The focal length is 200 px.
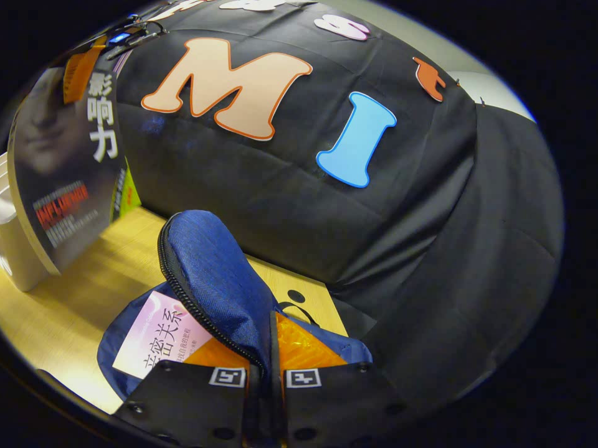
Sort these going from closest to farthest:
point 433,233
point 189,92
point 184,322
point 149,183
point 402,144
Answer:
1. point 184,322
2. point 189,92
3. point 149,183
4. point 402,144
5. point 433,233

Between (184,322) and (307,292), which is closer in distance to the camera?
(184,322)

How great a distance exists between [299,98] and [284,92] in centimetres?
4.3

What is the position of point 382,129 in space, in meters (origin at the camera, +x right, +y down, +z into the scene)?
(0.251, -0.305, 0.483)

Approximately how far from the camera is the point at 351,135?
47.6 cm

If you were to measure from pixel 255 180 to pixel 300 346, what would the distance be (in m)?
0.457

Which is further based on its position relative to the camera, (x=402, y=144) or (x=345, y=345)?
(x=402, y=144)

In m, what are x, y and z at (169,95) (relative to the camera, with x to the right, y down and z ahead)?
(-0.316, -0.394, 0.334)

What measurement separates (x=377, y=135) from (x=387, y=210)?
0.253 meters

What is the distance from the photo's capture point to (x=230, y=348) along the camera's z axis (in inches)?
3.02

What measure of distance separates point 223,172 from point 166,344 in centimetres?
44.2

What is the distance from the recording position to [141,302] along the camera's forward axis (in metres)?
0.199

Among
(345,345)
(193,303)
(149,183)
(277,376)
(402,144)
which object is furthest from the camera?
(402,144)

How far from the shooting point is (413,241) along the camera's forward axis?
25.43 inches

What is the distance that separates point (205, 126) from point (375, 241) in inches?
24.34

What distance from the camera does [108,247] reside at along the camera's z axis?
0.269 meters

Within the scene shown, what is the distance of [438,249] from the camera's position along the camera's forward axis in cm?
64.9

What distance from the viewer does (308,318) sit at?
1.396 feet

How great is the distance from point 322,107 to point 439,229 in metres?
0.644

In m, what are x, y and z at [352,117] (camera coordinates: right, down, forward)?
(0.156, -0.324, 0.457)

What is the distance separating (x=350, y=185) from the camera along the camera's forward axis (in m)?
0.529

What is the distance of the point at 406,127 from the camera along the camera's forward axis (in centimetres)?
49.4

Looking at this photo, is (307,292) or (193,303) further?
(307,292)
